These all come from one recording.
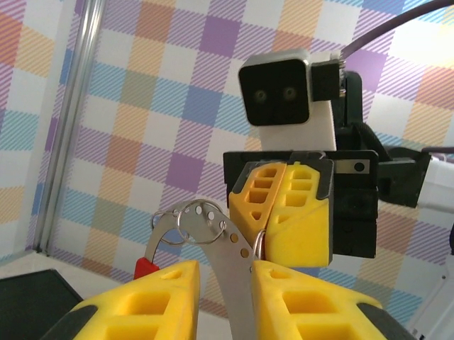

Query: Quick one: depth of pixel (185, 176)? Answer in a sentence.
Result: The distance between the camera and pixel (185, 176) comes out to 72.6 centimetres.
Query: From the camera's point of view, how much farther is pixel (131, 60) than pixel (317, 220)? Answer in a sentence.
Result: Taking pixel (317, 220) as the reference, pixel (131, 60) is farther away by 60.0 centimetres.
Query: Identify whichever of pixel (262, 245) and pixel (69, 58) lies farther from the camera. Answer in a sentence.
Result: Of pixel (262, 245) and pixel (69, 58), the more remote from the camera is pixel (69, 58).
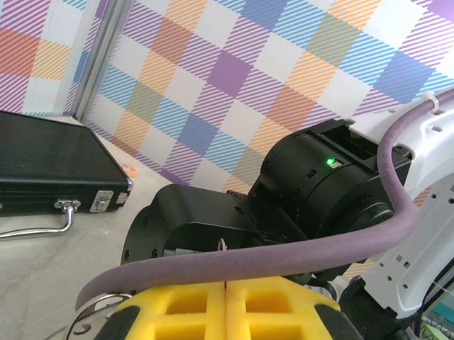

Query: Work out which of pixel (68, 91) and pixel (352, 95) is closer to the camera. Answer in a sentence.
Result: Of the two, pixel (68, 91) and pixel (352, 95), the one nearest the camera is pixel (352, 95).
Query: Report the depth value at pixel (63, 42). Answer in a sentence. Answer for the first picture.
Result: The range from the camera to pixel (63, 42) is 67.3 centimetres.
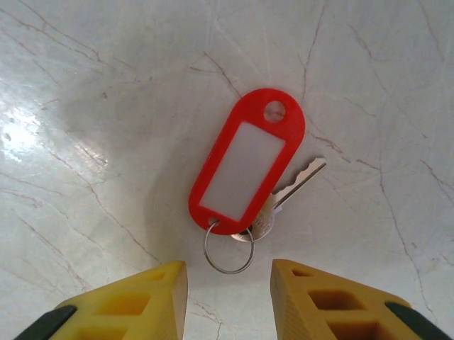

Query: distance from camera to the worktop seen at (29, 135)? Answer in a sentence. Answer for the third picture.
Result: The camera is separated from the worktop seen at (29, 135) by 7.4 centimetres.
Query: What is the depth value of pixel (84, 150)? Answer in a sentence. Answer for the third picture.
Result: From the lens, pixel (84, 150) is about 7.8 centimetres away.
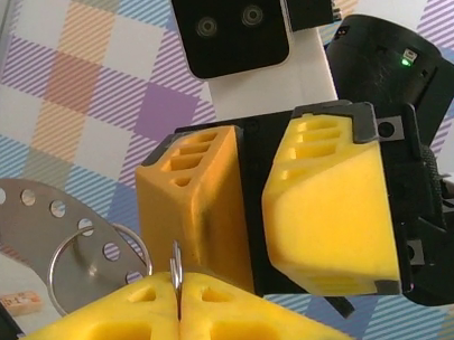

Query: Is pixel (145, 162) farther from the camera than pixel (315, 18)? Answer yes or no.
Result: No
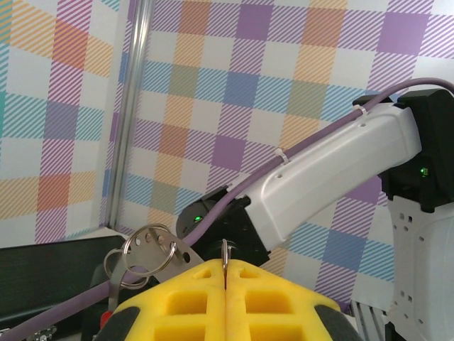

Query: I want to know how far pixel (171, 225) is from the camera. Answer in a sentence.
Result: The z-distance from the camera to pixel (171, 225) is 85.8 centimetres.
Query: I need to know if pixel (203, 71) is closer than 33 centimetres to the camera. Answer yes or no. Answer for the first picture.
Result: No
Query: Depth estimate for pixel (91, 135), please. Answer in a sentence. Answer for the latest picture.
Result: The camera is separated from pixel (91, 135) by 76.9 centimetres.
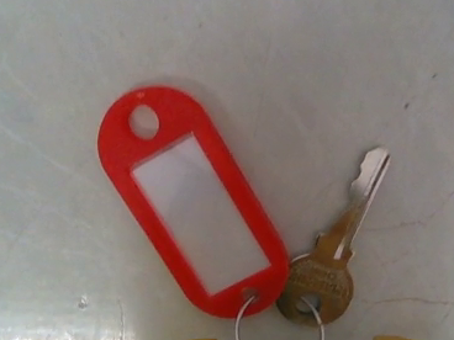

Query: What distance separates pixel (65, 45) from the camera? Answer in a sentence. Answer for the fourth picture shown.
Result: The estimated depth of pixel (65, 45) from the camera is 71.1 centimetres.
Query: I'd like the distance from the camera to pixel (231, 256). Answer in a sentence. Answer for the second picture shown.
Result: The distance between the camera and pixel (231, 256) comes out to 6.6 centimetres.
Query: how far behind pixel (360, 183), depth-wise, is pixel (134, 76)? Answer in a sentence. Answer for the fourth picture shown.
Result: The distance from the camera to pixel (134, 76) exceeds that to pixel (360, 183) by 59.6 centimetres.
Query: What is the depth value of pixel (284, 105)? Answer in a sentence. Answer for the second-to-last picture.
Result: The estimated depth of pixel (284, 105) from the camera is 72.6 centimetres.
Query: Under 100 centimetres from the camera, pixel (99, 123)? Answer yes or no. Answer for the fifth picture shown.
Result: Yes
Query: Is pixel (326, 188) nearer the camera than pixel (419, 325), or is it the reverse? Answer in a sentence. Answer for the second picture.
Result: Of the two, pixel (326, 188) and pixel (419, 325), the one nearest the camera is pixel (326, 188).
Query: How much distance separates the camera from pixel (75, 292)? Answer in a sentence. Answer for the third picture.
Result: Measured from the camera, pixel (75, 292) is 9.8 centimetres away.
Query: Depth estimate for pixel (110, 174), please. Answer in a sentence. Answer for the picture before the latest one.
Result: Pixel (110, 174) has a depth from the camera of 87.3 centimetres.
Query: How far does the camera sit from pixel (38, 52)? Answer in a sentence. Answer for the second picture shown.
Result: The camera is separated from pixel (38, 52) by 60.5 centimetres.
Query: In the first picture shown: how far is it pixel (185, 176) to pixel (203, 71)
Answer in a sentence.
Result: The Euclidean distance from pixel (185, 176) to pixel (203, 71) measures 27.2 centimetres.
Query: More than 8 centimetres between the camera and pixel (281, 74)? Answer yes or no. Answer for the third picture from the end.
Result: Yes
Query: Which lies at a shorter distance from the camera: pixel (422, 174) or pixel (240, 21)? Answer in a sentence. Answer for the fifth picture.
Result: When pixel (422, 174) and pixel (240, 21) are compared by distance to the camera, the closer is pixel (422, 174).
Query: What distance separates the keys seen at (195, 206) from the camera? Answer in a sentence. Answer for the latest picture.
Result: Relative to the camera, the keys seen at (195, 206) sit at a depth of 9.7 centimetres.
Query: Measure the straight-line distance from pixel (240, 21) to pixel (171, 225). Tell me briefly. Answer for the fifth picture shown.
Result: Straight-line distance, pixel (240, 21) to pixel (171, 225): 61.4 centimetres.
